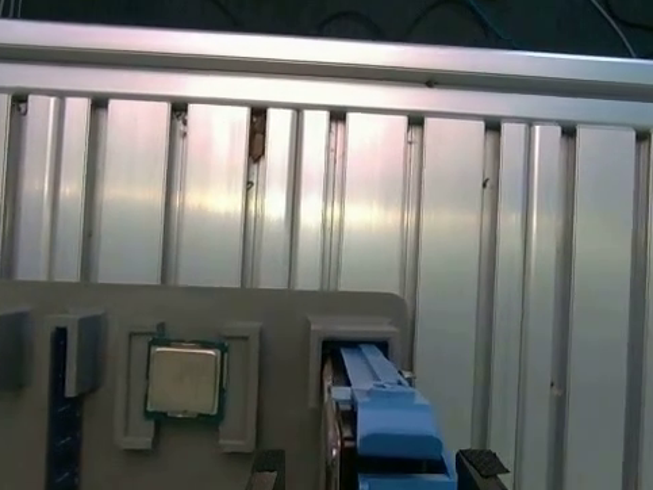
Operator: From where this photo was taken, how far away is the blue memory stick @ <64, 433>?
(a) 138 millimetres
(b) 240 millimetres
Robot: b
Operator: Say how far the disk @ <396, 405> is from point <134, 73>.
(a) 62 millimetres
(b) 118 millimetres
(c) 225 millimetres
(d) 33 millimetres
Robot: c
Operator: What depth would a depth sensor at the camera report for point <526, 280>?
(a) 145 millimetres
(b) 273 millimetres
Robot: b
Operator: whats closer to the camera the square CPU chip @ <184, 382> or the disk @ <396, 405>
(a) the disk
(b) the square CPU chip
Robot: a
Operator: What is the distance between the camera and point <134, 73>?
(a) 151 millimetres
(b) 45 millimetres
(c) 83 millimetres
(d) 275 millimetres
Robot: d
